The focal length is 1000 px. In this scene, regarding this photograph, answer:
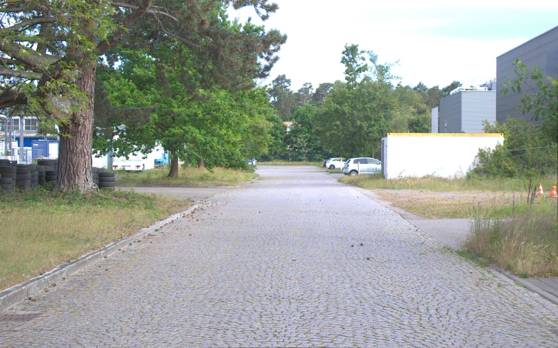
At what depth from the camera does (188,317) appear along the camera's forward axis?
998cm

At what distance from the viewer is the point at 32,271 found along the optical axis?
1247 centimetres

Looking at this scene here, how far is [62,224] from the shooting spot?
1721 centimetres

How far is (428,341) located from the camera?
8729 mm

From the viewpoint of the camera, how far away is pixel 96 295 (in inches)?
463

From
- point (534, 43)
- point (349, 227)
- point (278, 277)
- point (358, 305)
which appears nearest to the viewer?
point (358, 305)

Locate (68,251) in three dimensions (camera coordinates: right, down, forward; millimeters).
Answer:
(-3077, 1195, 14684)

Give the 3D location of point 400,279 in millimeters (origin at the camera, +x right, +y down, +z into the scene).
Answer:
(1642, 1442, 13258)

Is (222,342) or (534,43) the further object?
(534,43)

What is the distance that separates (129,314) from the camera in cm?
1016

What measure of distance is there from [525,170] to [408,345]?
43.8 meters

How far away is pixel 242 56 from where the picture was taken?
30.9m

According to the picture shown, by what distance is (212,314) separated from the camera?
403 inches

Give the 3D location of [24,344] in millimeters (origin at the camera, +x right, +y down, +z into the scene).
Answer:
(-2176, 1491, 8570)

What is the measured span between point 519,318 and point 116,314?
416 centimetres

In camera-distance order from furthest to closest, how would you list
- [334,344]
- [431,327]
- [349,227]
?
[349,227]
[431,327]
[334,344]

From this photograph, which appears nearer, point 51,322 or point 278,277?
point 51,322

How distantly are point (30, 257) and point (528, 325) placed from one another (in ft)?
22.4

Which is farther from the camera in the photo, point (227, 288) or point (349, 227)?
point (349, 227)

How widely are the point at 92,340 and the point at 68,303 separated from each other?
2.66m

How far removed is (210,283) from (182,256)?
3656mm

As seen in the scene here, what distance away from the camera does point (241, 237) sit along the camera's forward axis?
19.7 meters

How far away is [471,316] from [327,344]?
2.48m
